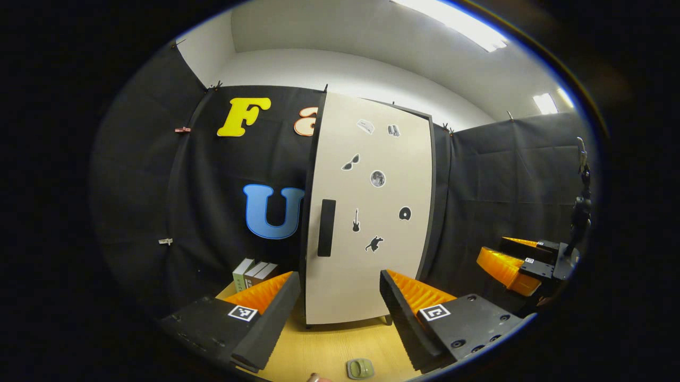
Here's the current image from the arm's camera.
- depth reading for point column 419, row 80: 112.3 cm
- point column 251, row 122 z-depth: 79.7 cm
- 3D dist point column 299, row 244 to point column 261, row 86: 114.6 cm
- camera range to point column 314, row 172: 45.2 cm
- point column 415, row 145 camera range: 49.3 cm
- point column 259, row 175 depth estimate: 80.7 cm
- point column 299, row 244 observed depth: 84.2 cm
